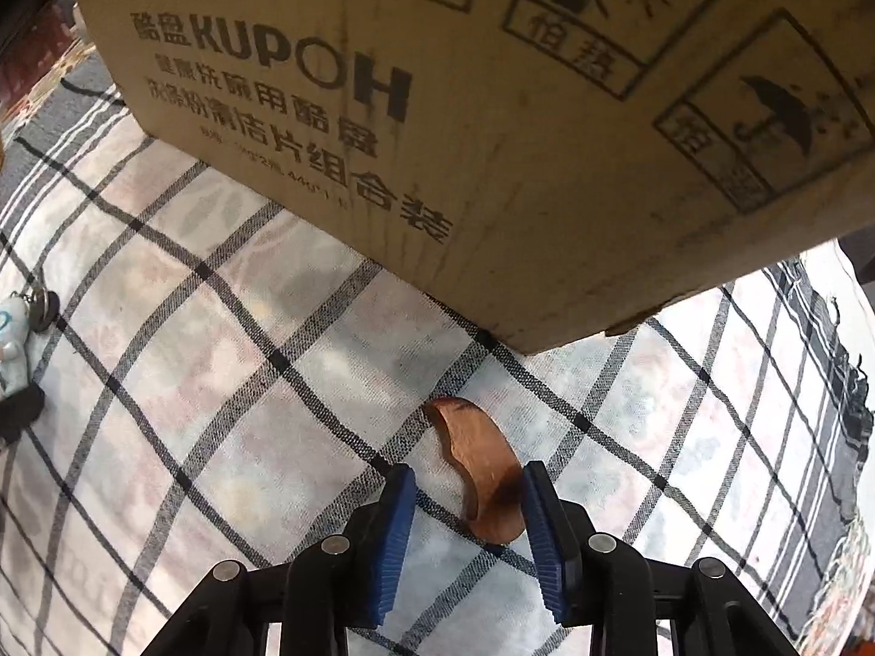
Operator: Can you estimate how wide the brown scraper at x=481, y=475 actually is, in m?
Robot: Best guess: 0.020 m.
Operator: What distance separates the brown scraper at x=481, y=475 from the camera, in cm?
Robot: Approximately 12.1 cm.
